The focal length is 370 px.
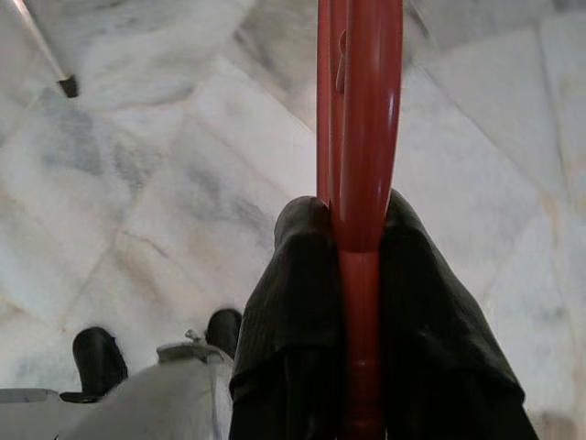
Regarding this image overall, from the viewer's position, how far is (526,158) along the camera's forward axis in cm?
67.4

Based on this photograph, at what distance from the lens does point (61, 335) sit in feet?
2.052

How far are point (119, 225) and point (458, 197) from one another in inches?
23.76

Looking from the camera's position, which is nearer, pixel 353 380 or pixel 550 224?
pixel 353 380

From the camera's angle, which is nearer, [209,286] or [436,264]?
[436,264]

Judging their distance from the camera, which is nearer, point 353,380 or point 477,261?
point 353,380

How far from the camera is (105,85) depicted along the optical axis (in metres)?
0.677

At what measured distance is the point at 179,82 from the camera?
0.677 meters

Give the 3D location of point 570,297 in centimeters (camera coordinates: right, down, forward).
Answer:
(49.4, 14.7, 65.2)

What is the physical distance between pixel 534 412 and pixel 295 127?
648mm

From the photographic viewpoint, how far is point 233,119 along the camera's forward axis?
0.668m

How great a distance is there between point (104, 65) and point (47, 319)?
0.465m

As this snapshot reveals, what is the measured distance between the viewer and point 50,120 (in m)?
0.670

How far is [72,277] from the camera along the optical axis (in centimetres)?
63.7

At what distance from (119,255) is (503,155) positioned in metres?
0.710

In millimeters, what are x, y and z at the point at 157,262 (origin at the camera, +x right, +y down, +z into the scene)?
(-236, 83, 639)

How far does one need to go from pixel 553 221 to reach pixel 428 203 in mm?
231

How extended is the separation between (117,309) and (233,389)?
65.9 centimetres

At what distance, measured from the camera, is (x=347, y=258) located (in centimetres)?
6.5

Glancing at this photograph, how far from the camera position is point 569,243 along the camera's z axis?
0.661 meters

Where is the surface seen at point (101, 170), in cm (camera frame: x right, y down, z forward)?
(-34.4, -7.8, 65.8)
